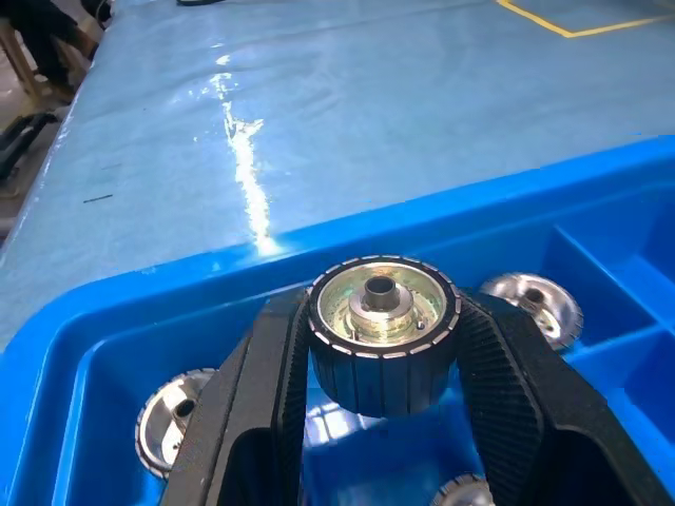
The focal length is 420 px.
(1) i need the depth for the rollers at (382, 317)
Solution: 8.6 centimetres.
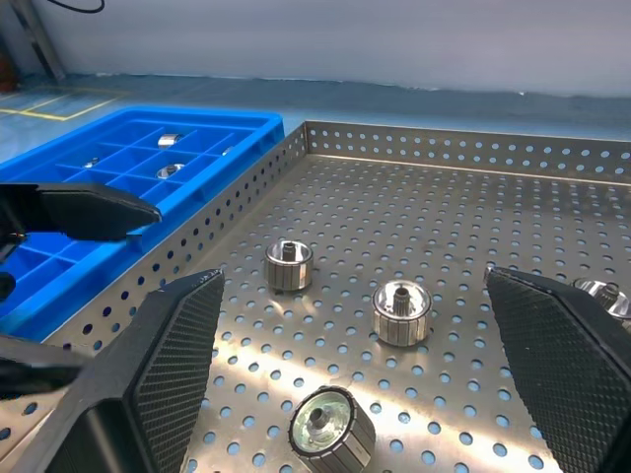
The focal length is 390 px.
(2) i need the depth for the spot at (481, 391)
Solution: 22.1 centimetres.
